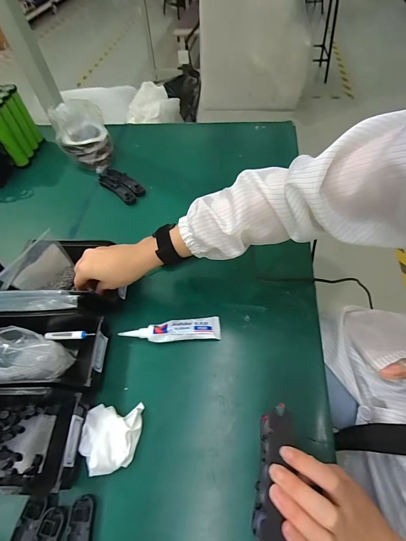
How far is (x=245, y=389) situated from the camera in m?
0.399

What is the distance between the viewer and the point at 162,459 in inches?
14.04

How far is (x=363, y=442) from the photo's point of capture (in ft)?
1.214

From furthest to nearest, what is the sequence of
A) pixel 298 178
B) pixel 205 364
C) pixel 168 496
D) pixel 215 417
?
pixel 205 364 > pixel 215 417 > pixel 168 496 > pixel 298 178

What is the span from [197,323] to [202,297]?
5.2 cm

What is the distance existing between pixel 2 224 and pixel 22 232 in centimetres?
4.5

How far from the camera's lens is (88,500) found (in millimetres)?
336

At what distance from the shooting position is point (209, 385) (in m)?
0.403

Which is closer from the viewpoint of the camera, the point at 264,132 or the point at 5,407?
the point at 5,407

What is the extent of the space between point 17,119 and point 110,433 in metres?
0.783

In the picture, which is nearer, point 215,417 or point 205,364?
point 215,417

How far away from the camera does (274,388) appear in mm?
400

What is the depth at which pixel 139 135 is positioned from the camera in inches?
32.24

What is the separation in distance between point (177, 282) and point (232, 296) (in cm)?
9.7

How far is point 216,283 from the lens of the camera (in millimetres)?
490

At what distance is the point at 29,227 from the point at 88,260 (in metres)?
0.430

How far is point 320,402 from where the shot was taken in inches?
15.14

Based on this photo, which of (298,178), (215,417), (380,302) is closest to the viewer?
(298,178)

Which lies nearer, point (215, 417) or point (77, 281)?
point (215, 417)

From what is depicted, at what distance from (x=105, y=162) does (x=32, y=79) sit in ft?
0.809

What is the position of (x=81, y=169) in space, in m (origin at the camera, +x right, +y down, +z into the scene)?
(-0.309, -0.259, 0.736)

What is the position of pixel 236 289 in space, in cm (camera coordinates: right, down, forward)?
(5.6, 3.2, 48.4)

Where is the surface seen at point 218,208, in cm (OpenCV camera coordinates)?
(2.0, -8.2, 37.7)
